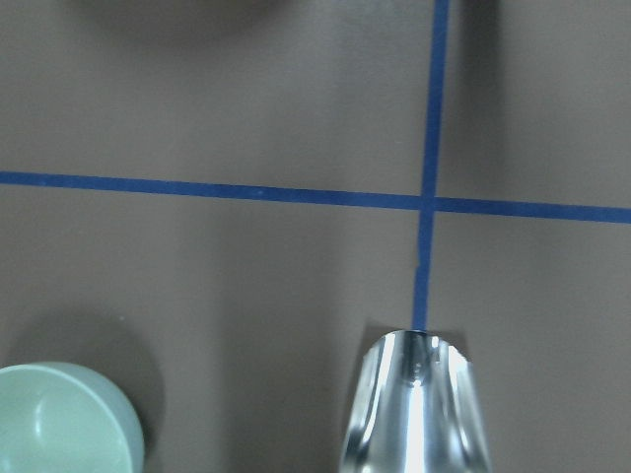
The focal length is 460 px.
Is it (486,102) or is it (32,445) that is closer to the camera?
(486,102)

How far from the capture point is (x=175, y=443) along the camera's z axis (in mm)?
345

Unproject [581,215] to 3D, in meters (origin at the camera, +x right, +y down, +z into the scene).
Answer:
(0.178, -0.013, 0.307)

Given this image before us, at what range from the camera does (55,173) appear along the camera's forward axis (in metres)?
0.348

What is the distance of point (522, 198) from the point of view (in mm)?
311

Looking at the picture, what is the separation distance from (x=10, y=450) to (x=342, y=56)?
0.383 meters

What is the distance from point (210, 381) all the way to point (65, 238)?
0.156m

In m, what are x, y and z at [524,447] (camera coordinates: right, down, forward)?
(0.144, 0.148, 0.316)

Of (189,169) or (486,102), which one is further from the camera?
(189,169)

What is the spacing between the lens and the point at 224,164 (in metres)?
0.333

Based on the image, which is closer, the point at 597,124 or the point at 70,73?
the point at 597,124

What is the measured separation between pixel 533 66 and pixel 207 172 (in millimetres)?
238

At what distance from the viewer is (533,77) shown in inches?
12.09

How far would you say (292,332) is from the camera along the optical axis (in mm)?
332

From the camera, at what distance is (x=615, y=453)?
30.9cm

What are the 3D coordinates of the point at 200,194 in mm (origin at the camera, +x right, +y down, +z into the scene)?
(-86, -30, 336)

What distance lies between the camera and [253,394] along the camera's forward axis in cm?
33.6

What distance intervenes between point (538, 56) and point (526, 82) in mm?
19

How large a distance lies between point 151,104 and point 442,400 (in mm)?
293

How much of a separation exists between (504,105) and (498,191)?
5.8 cm

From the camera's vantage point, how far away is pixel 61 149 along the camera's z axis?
0.347 m
